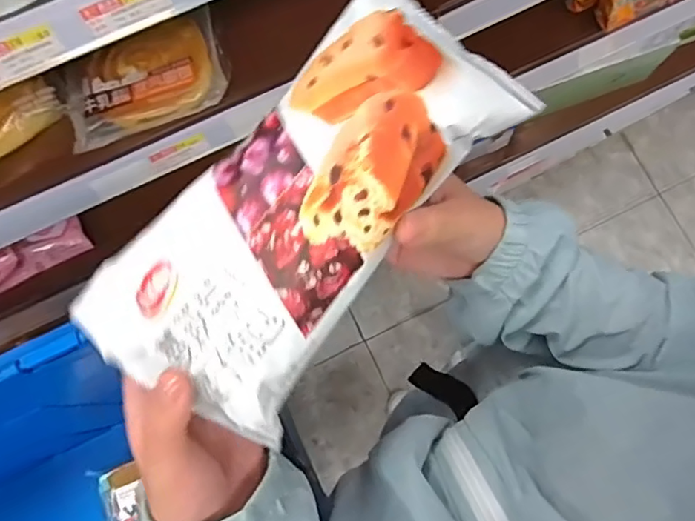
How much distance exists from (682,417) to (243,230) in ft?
0.643

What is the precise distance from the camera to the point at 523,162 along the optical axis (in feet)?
4.447

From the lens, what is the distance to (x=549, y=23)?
3.202ft

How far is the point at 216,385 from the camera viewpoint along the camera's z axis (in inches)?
9.79

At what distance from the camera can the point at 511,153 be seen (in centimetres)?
133.6

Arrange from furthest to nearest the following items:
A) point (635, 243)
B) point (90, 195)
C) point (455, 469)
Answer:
point (635, 243) > point (90, 195) > point (455, 469)

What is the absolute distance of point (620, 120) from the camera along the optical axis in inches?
53.92

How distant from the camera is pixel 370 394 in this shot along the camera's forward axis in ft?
4.549

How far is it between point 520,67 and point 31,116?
2.742 ft

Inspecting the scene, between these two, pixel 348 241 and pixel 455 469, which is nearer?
pixel 348 241

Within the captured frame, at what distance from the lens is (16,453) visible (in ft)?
3.426

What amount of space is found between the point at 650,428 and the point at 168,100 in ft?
1.870

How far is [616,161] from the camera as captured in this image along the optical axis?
1370 mm

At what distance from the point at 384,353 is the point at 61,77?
3.054 feet

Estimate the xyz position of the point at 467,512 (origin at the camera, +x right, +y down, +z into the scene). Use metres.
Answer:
(0.060, 0.123, 0.278)

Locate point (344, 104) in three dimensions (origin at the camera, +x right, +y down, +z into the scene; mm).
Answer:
(0, -65, 234)

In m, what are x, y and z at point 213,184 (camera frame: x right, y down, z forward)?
(-0.054, -0.032, 0.241)

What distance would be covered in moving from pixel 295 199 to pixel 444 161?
2.67 inches

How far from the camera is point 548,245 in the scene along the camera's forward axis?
12.04 inches

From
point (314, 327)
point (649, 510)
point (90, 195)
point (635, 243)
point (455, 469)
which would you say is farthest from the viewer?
point (635, 243)

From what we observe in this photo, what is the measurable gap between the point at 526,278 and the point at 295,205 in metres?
0.149

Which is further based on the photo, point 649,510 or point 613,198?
point 613,198
